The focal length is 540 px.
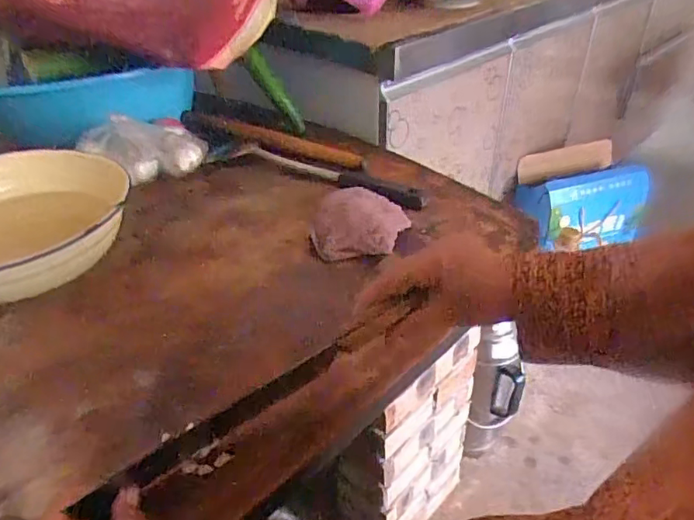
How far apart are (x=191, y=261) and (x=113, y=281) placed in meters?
0.08

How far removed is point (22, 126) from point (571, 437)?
1.14m

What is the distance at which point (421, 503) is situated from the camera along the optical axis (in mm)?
917

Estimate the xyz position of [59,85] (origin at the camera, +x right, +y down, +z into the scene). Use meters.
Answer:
(-0.374, -0.226, 0.736)

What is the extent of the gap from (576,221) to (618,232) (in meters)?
0.14

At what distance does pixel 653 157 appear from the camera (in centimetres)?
202.2

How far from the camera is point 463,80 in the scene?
100.8cm

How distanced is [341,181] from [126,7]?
424mm

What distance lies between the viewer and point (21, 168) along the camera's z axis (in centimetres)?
63.8

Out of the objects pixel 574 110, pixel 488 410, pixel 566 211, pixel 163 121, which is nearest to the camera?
pixel 163 121

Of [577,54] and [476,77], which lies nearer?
[476,77]

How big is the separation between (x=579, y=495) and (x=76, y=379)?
96.5 cm

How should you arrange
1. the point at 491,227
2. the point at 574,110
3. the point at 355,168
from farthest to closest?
the point at 574,110, the point at 355,168, the point at 491,227

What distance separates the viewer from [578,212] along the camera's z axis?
1.27 meters

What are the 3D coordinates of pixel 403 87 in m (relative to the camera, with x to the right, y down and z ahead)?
(0.090, -0.273, 0.870)

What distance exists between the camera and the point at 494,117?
1.16 metres

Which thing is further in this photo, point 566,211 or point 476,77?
point 566,211

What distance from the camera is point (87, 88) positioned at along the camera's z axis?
0.75 meters

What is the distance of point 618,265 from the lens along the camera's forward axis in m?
0.38

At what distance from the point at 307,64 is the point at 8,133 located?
0.45m

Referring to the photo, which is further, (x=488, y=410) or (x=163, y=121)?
(x=488, y=410)

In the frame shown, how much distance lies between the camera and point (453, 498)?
3.400 ft

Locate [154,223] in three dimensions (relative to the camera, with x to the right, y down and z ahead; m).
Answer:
(-0.226, -0.042, 0.653)
